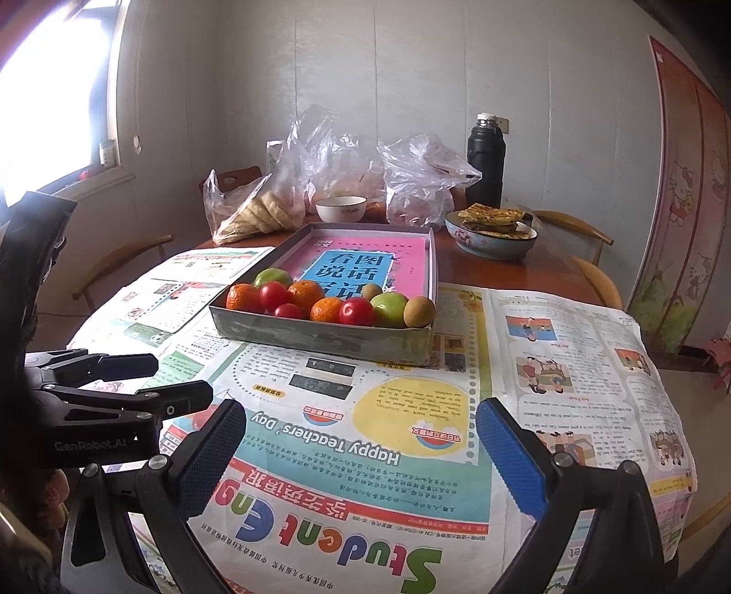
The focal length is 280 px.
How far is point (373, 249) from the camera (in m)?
0.456
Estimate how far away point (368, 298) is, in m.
0.304
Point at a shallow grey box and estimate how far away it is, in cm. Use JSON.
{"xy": [407, 347], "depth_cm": 23.1}
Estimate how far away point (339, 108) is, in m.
1.027
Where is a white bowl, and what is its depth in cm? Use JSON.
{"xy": [338, 209], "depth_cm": 54.9}
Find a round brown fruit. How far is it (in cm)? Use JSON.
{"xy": [420, 310], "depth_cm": 21.8}
